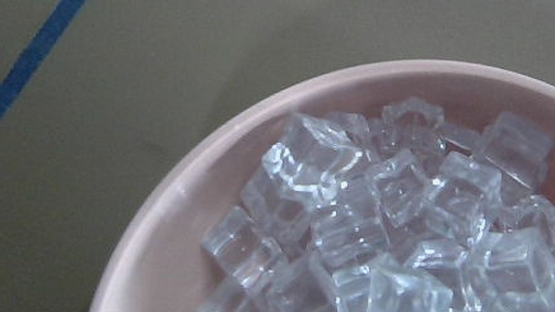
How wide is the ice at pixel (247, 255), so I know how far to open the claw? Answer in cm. 1.9 cm.
